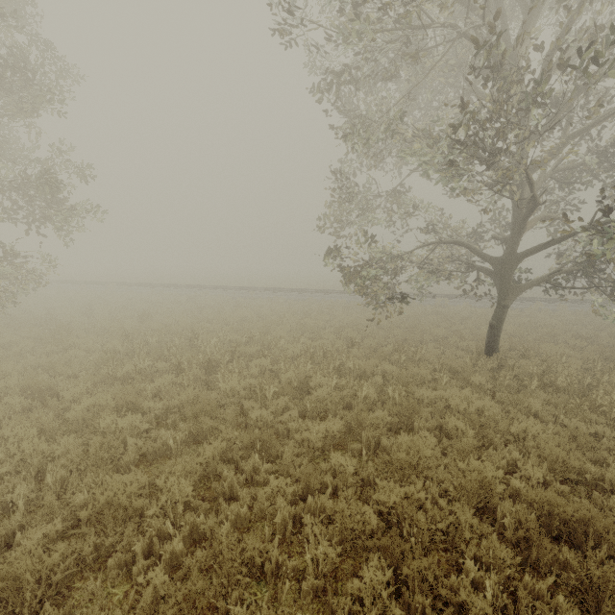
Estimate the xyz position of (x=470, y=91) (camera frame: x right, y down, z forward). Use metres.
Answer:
(5.84, -7.73, 11.02)

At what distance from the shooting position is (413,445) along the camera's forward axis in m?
5.23

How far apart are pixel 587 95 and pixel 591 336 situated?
1034cm

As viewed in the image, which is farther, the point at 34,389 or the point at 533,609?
the point at 34,389

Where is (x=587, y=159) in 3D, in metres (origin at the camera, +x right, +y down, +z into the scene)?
(9.28, -4.89, 10.19)

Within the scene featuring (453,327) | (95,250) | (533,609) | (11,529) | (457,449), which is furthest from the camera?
(95,250)

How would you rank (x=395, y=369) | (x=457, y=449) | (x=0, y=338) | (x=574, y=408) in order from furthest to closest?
1. (x=0, y=338)
2. (x=395, y=369)
3. (x=574, y=408)
4. (x=457, y=449)

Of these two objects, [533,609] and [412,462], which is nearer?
[533,609]

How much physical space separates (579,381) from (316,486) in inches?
352

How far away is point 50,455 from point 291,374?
5058mm

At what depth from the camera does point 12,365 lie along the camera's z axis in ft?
26.6

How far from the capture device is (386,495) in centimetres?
416

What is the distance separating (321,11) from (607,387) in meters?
13.6

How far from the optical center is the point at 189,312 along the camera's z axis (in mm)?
17656

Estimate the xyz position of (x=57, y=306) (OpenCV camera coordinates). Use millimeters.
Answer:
(-14793, -85, 18172)

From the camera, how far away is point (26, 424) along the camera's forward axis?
536cm

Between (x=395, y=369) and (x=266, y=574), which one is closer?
(x=266, y=574)

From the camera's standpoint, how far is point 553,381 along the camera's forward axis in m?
8.38

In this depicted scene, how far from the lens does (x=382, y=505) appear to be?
4559 millimetres

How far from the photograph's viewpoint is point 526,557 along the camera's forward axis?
3.83 m

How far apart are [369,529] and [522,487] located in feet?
8.62

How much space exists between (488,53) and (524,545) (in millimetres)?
7984

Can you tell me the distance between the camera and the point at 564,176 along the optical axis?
1159 centimetres
